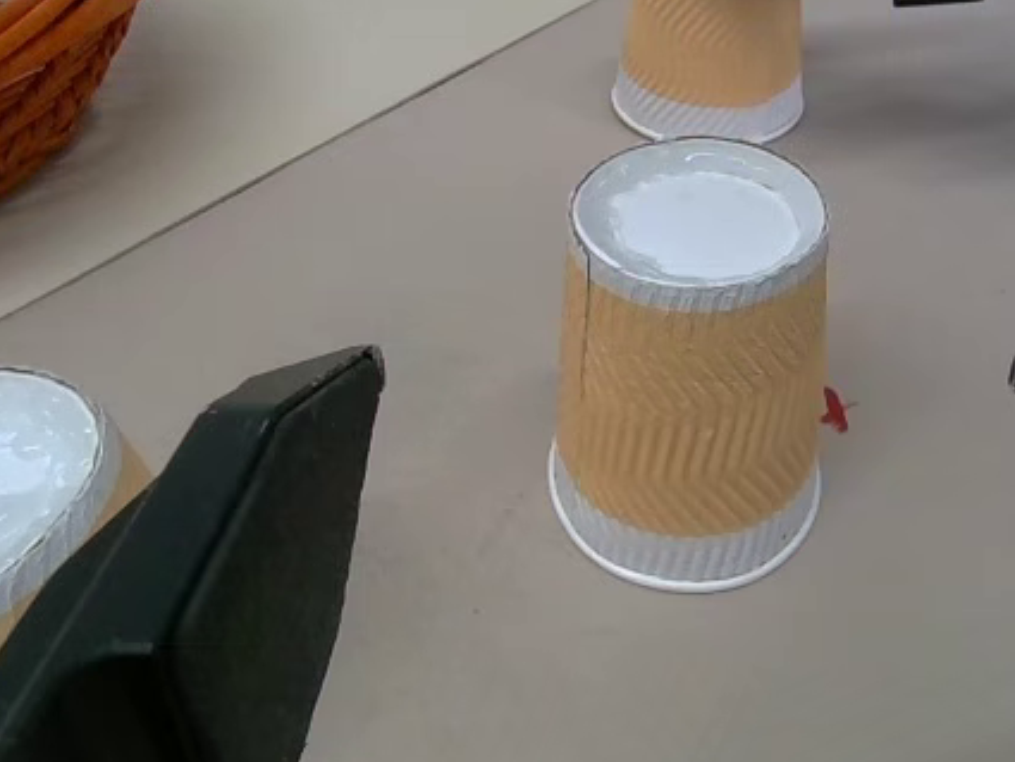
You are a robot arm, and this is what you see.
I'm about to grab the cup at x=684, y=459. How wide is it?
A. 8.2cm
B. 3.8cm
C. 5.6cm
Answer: C
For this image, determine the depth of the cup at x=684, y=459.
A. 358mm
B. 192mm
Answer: B
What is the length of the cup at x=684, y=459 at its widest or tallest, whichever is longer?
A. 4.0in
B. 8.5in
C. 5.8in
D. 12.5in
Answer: A
